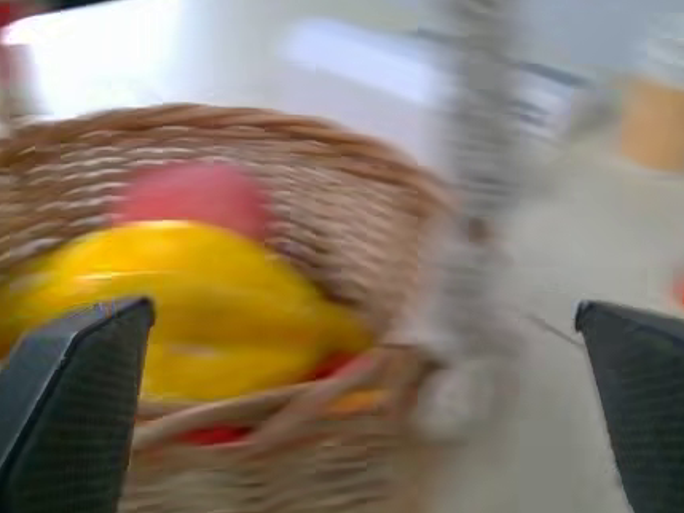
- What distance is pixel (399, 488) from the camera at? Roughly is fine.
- 16 centimetres.
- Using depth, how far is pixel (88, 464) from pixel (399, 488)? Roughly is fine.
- 11 centimetres.
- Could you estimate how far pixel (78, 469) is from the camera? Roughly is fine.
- 7 centimetres.
